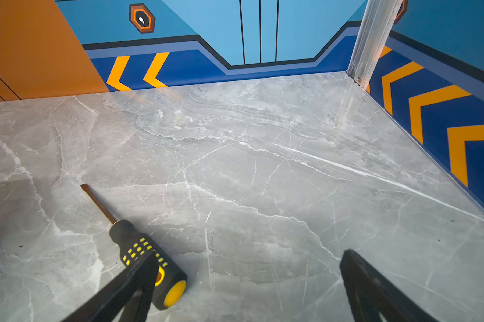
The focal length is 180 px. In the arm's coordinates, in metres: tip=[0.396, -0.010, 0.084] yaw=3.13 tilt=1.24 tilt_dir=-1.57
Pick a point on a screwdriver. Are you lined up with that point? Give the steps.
Screwdriver: pixel (135, 243)
Going straight down, the gripper lands at: (256, 290)
Error right in the picture: about -0.100 m
Error up in the picture: about 0.030 m
Picture right, in the arm's axes = (cos(yaw), sin(yaw)) = (cos(3.13), sin(3.13)) = (-1.000, 0.012)
Picture up, in the arm's axes = (-sin(yaw), cos(yaw)) = (-0.012, -1.000)
Move = error right * picture right + error up * picture up = -0.100 * (-1.000, 0.012) + 0.030 * (-0.012, -1.000) = (0.100, -0.031) m
Target = tip + move = (0.396, -0.010) + (0.100, -0.031) = (0.496, -0.041) m
Length of the move = sqrt(0.100^2 + (-0.031)^2) = 0.105 m
Lined up (within 0.02 m)? 0.105 >= 0.02, so no
